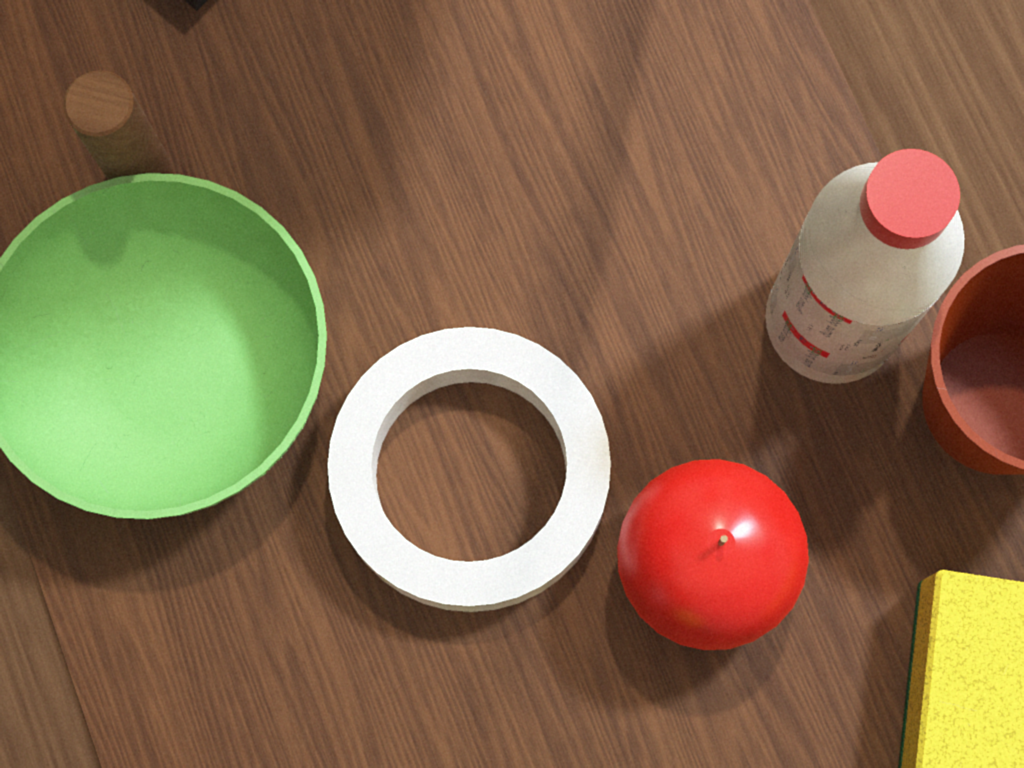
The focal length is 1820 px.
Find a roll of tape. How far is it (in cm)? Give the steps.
Location: (428, 374)
Edge pixels: (370, 368), (569, 567)
Apparent size = √((569 - 370)² + (567 - 368)²) = 281 px
Real size ≈ 11.0 cm
Distance from the camera = focal length · real size / apparent size = 1820 · 11.0 / 281 = 71.2 cm
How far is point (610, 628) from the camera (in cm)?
71.4
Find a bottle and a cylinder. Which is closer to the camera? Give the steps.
Bottle: pixel (866, 266), depth ≈ 61.2 cm
Cylinder: pixel (114, 126), depth ≈ 67.6 cm
Depths: 61.2 < 67.6
Closer to the camera: bottle
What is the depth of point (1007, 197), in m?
0.75
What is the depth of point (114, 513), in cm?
68.1
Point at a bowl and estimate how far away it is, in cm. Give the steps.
Location: (155, 346)
Edge pixels: (163, 174), (163, 516)
Apparent size = 516 - 174 = 342 px
Real size ≈ 13.4 cm
Distance from the camera = focal length · real size / apparent size = 1820 · 13.4 / 342 = 71.3 cm
